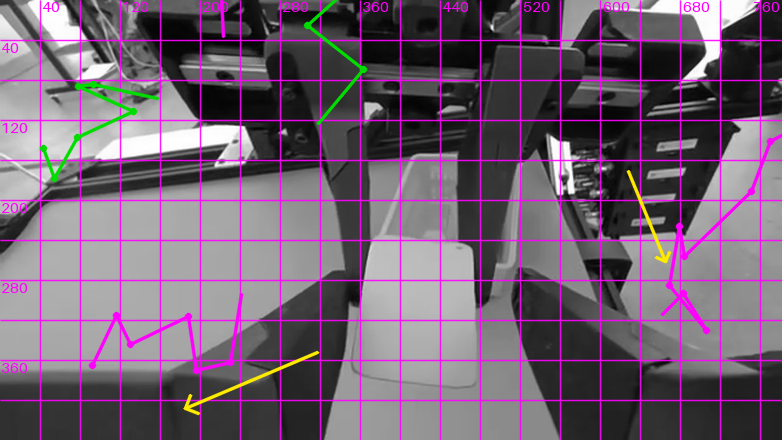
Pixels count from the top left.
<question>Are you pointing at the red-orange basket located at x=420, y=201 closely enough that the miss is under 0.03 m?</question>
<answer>no</answer>
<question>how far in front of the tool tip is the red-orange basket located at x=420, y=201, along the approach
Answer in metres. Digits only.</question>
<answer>0.319</answer>
